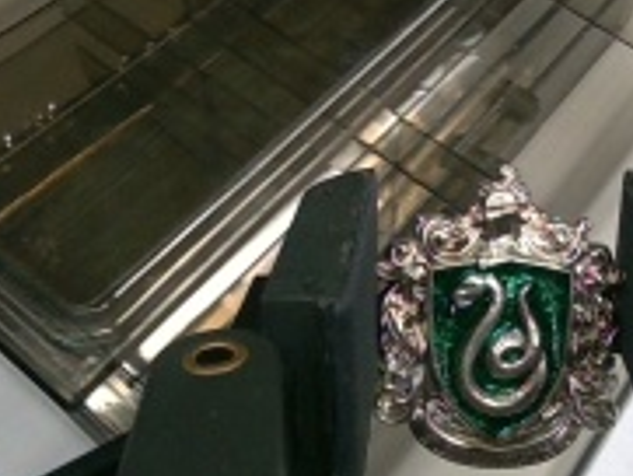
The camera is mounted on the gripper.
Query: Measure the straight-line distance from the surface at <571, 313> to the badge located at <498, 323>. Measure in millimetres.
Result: 9 mm.
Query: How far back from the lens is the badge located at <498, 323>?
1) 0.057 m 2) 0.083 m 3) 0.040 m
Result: 2
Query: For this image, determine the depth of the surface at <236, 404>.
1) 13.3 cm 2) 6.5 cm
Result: 2
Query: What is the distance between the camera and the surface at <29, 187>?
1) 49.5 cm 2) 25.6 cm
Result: 2
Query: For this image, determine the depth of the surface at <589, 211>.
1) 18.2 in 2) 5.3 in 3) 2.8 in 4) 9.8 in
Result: 4
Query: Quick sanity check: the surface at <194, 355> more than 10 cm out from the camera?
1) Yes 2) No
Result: 2
